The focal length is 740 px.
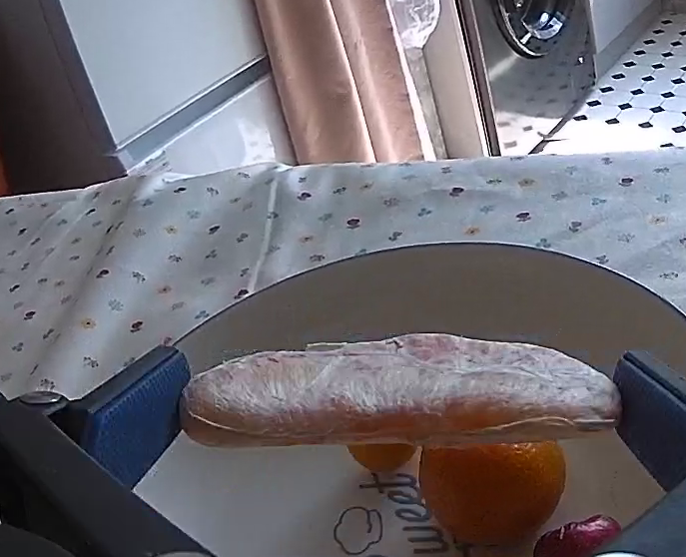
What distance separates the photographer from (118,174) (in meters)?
1.033

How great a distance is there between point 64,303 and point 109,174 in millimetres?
696

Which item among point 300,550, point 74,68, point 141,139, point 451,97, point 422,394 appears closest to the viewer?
point 422,394

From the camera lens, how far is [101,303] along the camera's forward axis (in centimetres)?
37.0

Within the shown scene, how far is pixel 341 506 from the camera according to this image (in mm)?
236

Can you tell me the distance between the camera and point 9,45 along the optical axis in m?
1.022

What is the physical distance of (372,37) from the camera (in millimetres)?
1241

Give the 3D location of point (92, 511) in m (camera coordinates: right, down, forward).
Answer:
(-0.025, 0.024, 0.070)

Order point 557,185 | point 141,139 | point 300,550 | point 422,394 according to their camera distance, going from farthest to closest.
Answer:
point 141,139 → point 557,185 → point 300,550 → point 422,394

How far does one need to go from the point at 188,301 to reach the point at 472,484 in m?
0.209

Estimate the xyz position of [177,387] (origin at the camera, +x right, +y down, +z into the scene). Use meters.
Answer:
(-0.029, 0.020, 0.129)

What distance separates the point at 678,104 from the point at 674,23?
631mm

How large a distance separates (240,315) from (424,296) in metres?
0.069

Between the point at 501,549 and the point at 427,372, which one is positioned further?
the point at 501,549

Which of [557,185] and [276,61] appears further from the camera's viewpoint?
[276,61]

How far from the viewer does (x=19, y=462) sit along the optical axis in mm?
79

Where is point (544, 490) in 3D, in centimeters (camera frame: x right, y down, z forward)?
(5.3, 5.9, 19.2)

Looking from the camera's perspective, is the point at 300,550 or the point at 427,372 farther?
the point at 300,550

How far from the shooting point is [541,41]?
5.808ft

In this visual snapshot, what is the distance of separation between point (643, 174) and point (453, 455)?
0.712 ft

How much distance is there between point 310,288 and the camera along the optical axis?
0.283m

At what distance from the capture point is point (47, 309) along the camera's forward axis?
15.63 inches

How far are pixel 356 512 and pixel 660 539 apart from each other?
0.179 meters
